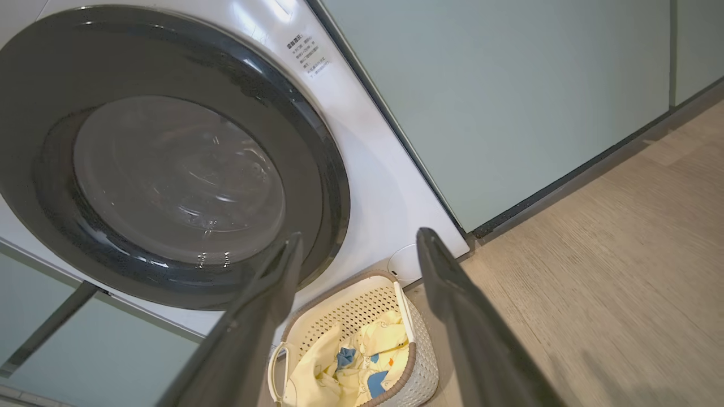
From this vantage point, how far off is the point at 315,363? 0.469 m
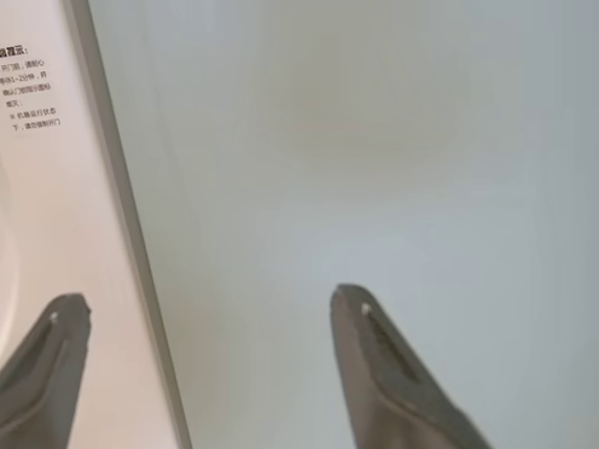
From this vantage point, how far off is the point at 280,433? 0.443 m
